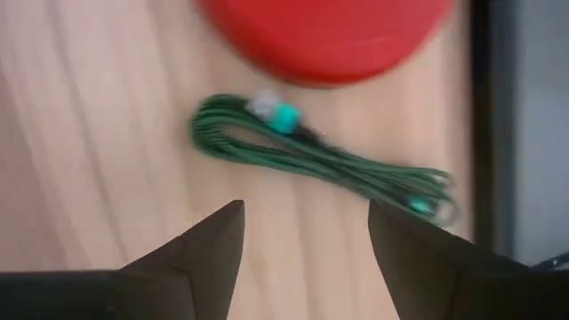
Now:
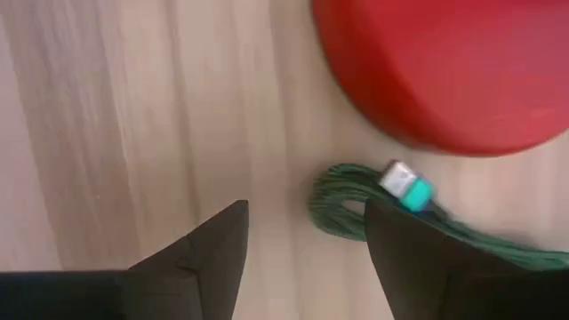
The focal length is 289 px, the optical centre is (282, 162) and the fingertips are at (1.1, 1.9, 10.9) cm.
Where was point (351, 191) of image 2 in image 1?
[221, 116]
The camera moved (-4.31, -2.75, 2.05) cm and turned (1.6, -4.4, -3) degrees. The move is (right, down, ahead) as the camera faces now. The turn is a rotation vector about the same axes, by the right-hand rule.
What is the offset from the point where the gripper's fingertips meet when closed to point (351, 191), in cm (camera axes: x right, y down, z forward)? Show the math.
Same point in image 1: (221, 116)
Lens distortion: small
Corrected for the turn = (221, 116) rotated by (-1.6, 4.4, 3) degrees = (246, 122)
Shift in x = 246 − 351 = -105 px
Pixels from centre = 246 − 282 = -36 px
Depth = (focal length × move right − pixels from centre × move ahead) / shift = (289 × (-4.31) − (-36) × 2.05) / (-105) = (-1245.59 − (-73.8)) / (-105) = -1171.79 / (-105) = 11.2 cm
Right of the camera = (x − centre x) × depth / focal length = (351 − 282) × 11.2 / 289 = 2.7 cm
Down from the camera = (y − centre y) × depth / focal length = (191 − 162) × 11.2 / 289 = 1.1 cm
From the fingertips = (right, down, depth) − fingertips = (2.7, 1.1, 11.2) − (1.1, 1.9, 10.9) = (1.6, -0.8, 0.3) cm
If I closed now, would that point be between the fingertips? maybe
